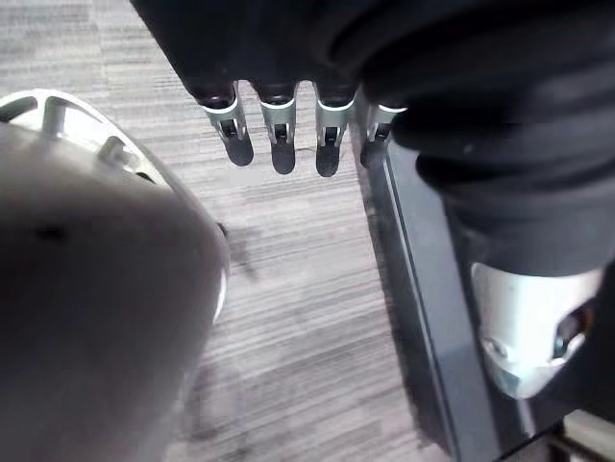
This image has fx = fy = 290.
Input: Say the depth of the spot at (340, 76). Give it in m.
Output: 0.081
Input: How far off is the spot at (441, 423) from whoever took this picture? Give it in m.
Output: 0.525
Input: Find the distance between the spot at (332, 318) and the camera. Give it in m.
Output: 0.620
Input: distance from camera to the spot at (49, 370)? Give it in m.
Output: 0.087
